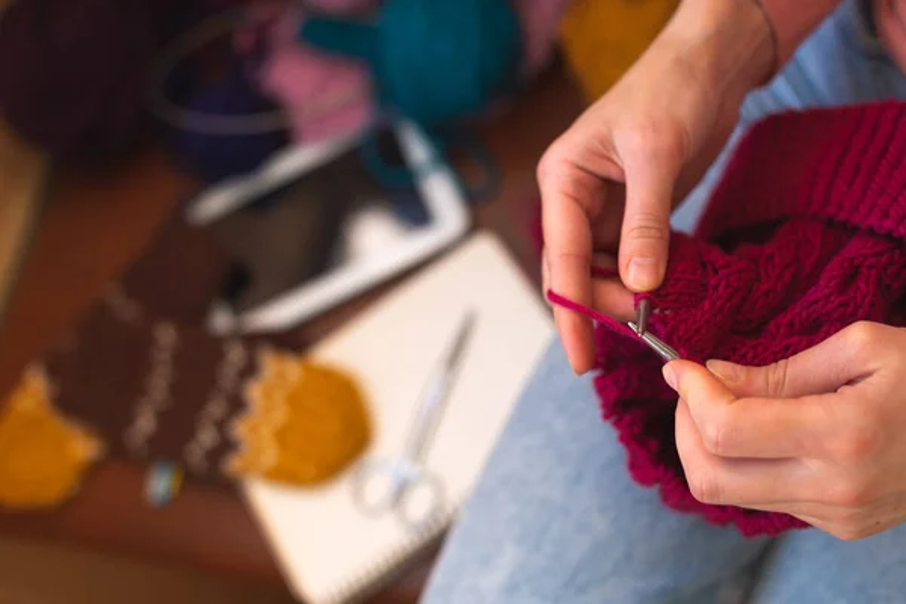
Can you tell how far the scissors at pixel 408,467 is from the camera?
Around 87.5 cm.
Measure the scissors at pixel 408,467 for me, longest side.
Around 15.5 cm.
